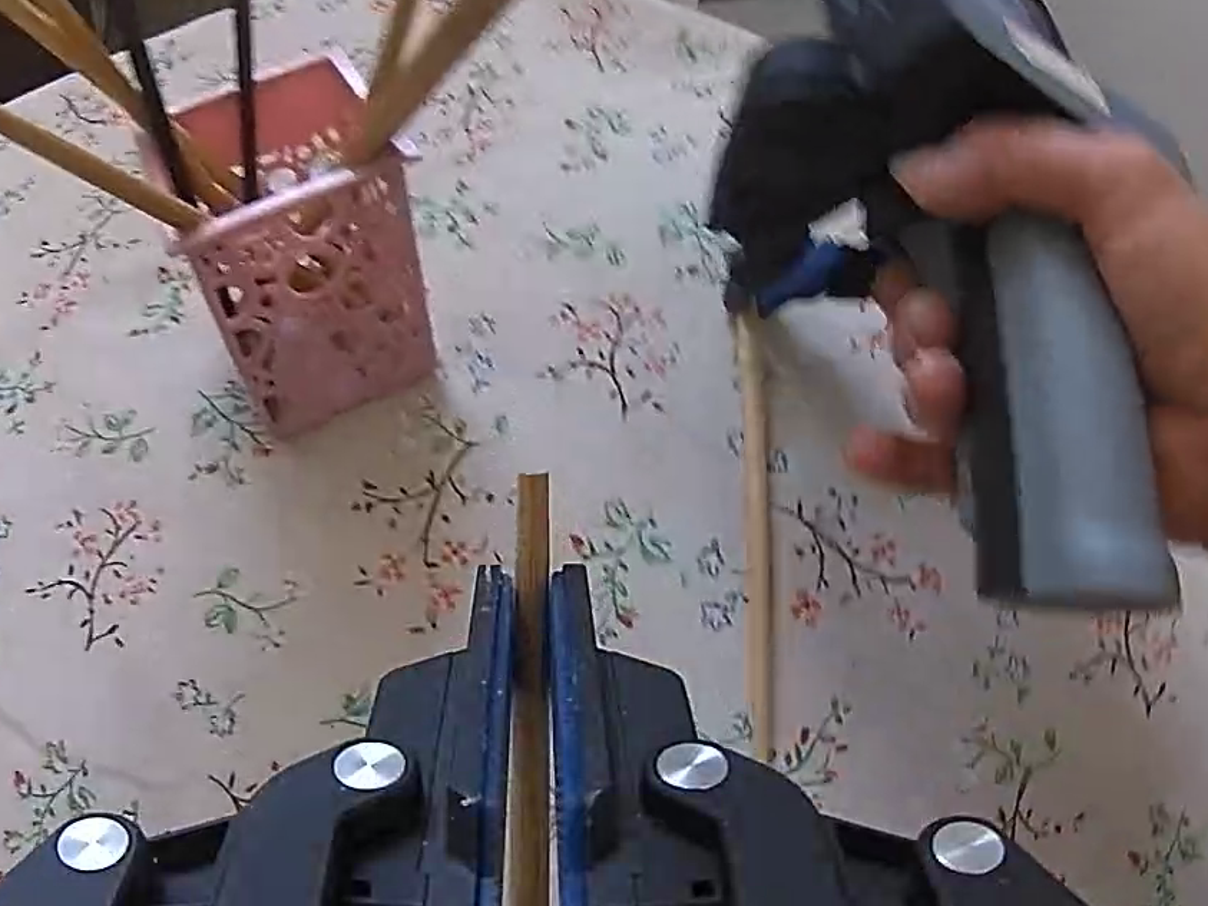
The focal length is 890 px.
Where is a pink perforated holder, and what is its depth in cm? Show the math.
Pixel: (310, 278)
Endpoints: (206, 297), (407, 194)
Apparent size = √((407 − 206)² + (297 − 194)²) = 226 px
Real size ≈ 6.8 cm
Depth = focal length × real size / apparent size = 890 × 6.8 / 226 = 26.8 cm
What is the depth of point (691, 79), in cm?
43.5
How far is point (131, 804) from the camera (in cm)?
22.4
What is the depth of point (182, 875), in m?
0.063
